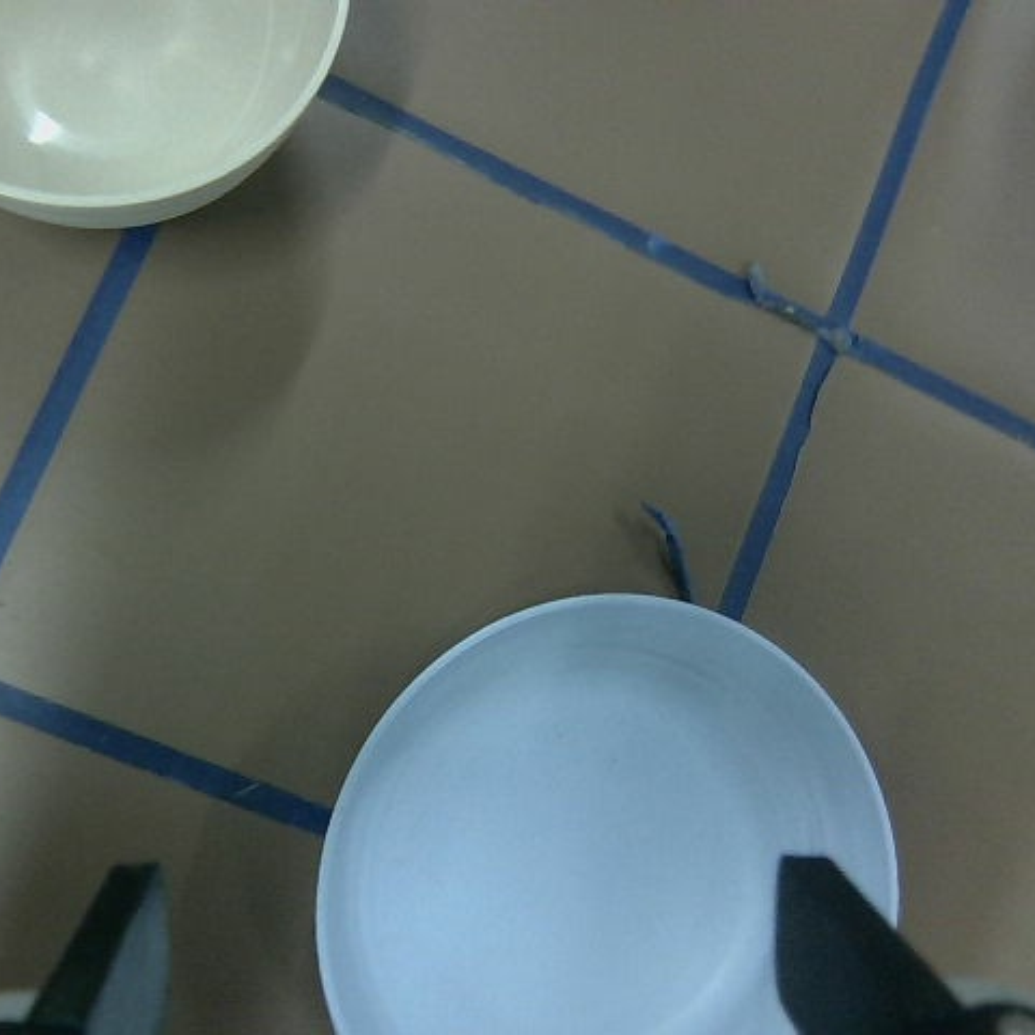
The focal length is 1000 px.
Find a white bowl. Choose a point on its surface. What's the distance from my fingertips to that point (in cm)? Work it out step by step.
Where the fingertips would meet: at (462, 880), depth ≈ 16.0 cm
White bowl: at (568, 818), depth ≈ 34.9 cm
Forward = object depth - fingertip depth = 34.9 - 16.0 = 18.9 cm
Right of the fingertips ≈ 5.1 cm
Down from the fingertips ≈ 4.6 cm
Total distance = √(forward² + right² + down²) = √(18.9² + 5.1² + 4.6²) = 20.1 cm
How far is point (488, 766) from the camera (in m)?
0.35
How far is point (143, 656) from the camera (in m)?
0.33
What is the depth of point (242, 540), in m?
0.34
